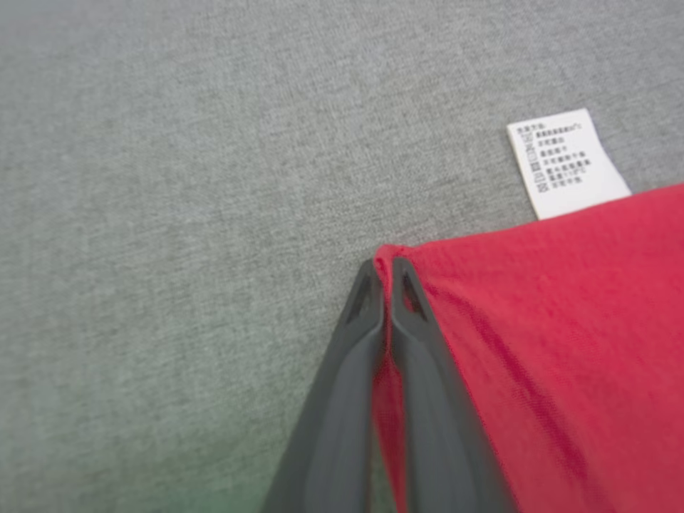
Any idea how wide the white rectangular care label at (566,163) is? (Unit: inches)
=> 1.0 in
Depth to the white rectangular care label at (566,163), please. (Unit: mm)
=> 98 mm
